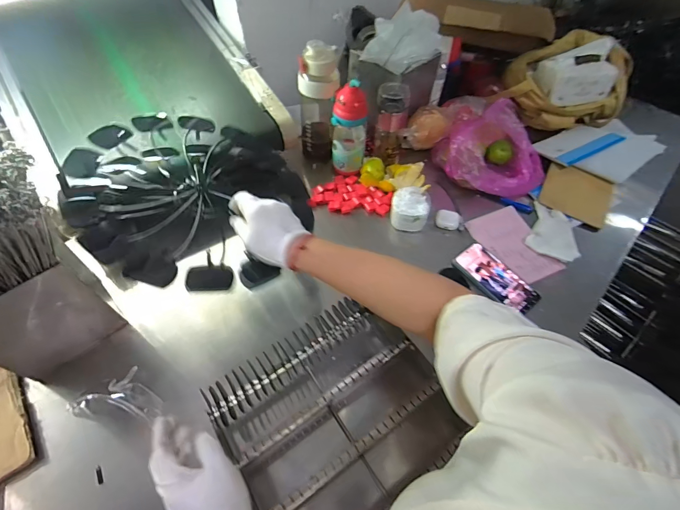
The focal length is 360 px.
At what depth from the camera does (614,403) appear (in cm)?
20.2

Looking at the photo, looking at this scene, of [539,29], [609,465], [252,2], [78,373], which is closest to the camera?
[609,465]

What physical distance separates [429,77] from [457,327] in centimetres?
69.6

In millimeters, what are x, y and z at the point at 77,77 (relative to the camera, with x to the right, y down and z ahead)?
(-543, -369, 740)

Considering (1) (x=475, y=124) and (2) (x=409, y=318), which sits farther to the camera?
(1) (x=475, y=124)

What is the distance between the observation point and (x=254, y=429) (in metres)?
0.606

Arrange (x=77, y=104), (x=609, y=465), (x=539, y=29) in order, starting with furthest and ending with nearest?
(x=539, y=29)
(x=77, y=104)
(x=609, y=465)

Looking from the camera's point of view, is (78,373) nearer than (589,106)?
Yes

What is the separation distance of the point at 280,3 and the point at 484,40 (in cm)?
53.4

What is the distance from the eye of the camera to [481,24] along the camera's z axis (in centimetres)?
91.3

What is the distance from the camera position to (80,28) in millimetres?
793

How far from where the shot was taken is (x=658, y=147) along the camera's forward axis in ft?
2.715

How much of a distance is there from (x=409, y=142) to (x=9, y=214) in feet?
2.510

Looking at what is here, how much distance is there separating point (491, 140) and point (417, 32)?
0.320 m

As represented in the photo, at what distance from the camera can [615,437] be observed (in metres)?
0.198

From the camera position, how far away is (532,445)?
22.7 cm

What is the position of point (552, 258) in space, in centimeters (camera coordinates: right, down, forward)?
(41.9, 0.8, 70.3)

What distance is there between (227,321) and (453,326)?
0.410m

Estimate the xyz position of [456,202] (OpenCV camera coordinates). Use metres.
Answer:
(0.266, -0.119, 0.816)

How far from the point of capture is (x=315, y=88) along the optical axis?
74.5cm

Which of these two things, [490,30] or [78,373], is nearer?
[78,373]

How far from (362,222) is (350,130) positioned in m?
0.204

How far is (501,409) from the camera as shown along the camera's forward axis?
26.1 cm
